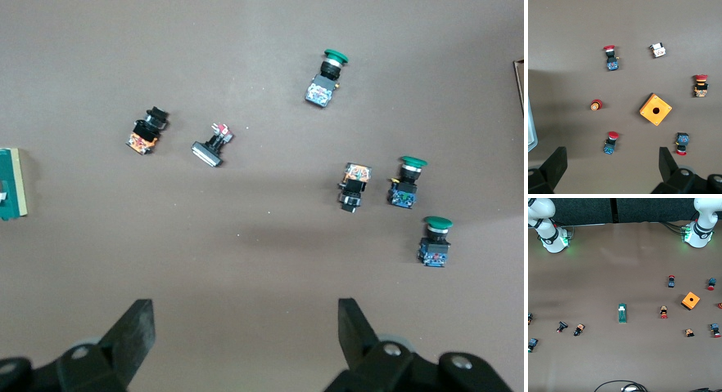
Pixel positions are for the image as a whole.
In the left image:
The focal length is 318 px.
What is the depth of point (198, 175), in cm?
53.9
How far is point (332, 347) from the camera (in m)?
0.589
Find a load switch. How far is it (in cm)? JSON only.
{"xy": [11, 184], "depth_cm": 54.7}
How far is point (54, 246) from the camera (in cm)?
58.8
